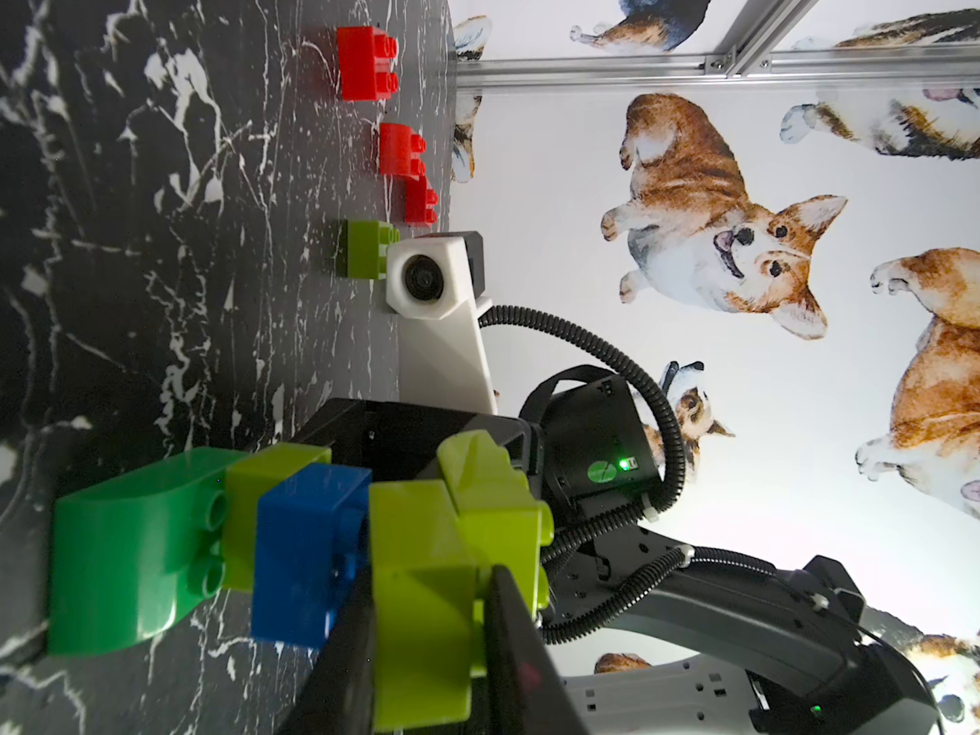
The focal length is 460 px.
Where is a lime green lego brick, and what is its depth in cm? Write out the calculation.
Pixel: (420, 554)
Edge pixels: (375, 606), (474, 604)
Apparent span = sqrt((474 - 375)^2 + (606 - 604)^2) = 99 px
True span ≈ 1.8 cm
Depth = focal length * true span / apparent span = 460 * 1.8 / 99 = 8.4 cm
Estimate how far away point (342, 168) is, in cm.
24.8
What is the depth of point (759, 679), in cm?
33.0
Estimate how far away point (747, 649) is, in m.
0.301
